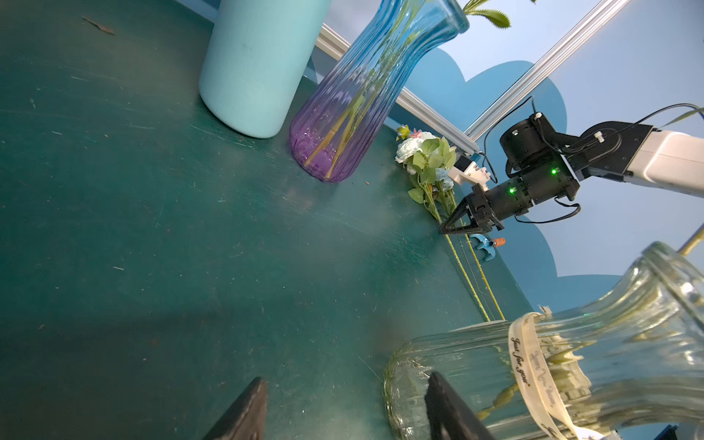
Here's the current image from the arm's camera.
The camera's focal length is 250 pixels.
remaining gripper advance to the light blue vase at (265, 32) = 8.2 inches
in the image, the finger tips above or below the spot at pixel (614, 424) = above
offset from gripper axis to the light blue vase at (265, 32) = left 2.9 inches and up 5.5 inches
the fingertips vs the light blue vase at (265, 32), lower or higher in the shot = lower
